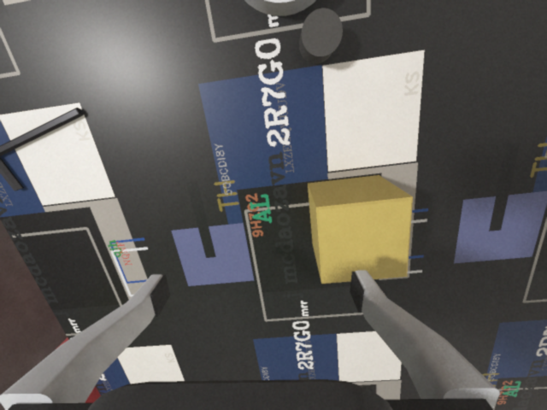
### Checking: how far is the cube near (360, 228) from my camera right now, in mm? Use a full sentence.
The range from the camera to the cube near (360, 228) is 137 millimetres.

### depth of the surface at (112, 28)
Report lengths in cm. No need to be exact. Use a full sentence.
From the lens, the surface at (112, 28) is about 15 centimetres away.

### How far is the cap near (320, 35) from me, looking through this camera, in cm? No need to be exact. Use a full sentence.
In this image, the depth of the cap near (320, 35) is roughly 13 centimetres.

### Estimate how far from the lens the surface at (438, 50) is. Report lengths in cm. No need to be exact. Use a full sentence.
Measured from the camera, the surface at (438, 50) is 15 centimetres away.

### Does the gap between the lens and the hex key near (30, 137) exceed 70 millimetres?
yes

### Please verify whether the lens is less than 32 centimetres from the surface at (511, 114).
yes

